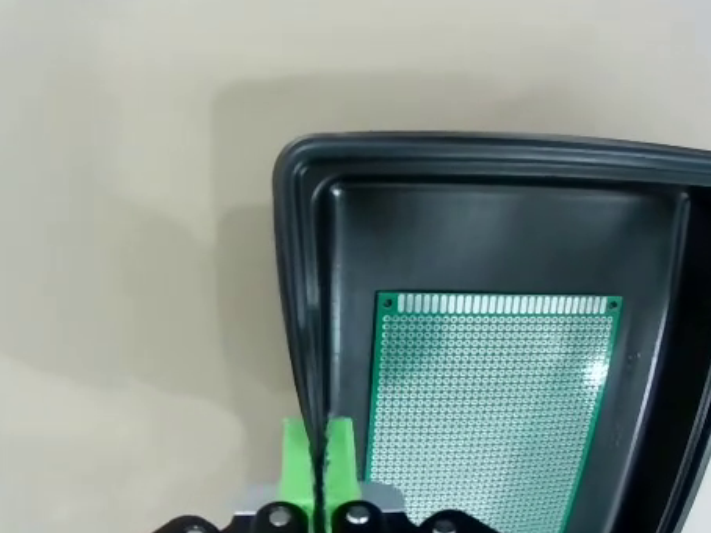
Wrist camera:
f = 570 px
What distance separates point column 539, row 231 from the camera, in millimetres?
Somewhere near 161 millimetres.

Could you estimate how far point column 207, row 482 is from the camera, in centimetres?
The camera is 17.8 centimetres from point column 207, row 482.

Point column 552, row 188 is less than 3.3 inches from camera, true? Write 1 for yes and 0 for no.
0

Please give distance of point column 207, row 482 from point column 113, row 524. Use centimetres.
About 4.5 centimetres apart.

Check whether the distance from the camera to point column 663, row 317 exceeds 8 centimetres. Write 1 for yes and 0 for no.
1

